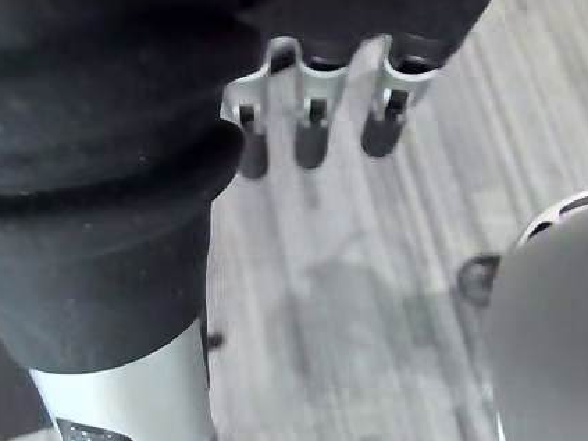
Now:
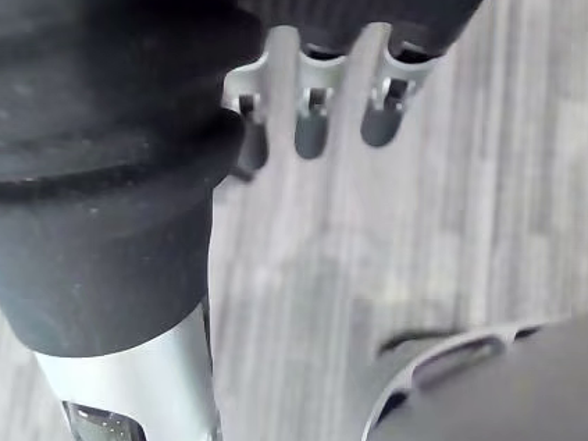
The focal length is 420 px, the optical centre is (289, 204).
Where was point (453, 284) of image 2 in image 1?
[455, 394]
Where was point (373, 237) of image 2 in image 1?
[360, 365]
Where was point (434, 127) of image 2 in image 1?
[381, 233]
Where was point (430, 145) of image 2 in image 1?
[383, 253]
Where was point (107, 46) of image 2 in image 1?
on the gripper
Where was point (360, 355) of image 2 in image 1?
out of view
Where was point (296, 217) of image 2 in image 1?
[279, 364]
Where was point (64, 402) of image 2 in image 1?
on the gripper
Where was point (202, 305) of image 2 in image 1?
on the gripper
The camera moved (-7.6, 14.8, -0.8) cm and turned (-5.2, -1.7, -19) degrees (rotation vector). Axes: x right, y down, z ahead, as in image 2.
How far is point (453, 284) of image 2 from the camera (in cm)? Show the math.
In image 1: (455, 394)
Lens distortion: small
Without the rotation = (455, 394) rotated by (5.2, 1.7, 19) degrees = (399, 396)
Disparity in y = 396 - 284 = 112 px
Pixels from centre = 396 - 204 = 192 px
Depth = (focal length · move down - pixels from centre · move ahead) / disparity = (420 · 14.8 - 192 · (-0.8)) / 112 = (6216 - (-153.6)) / 112 = 6369.6 / 112 = 56.9 cm
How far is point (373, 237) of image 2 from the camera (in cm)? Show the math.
In image 1: (360, 365)
Lens distortion: small
Without the rotation = (360, 365) rotated by (5.2, 1.7, 19) degrees = (322, 339)
Disparity in y = 339 - 237 = 102 px
Pixels from centre = 339 - 204 = 135 px
Depth = (focal length · move down - pixels from centre · move ahead) / disparity = (420 · 14.8 - 135 · (-0.8)) / 102 = (6216 - (-108)) / 102 = 6324 / 102 = 62.0 cm
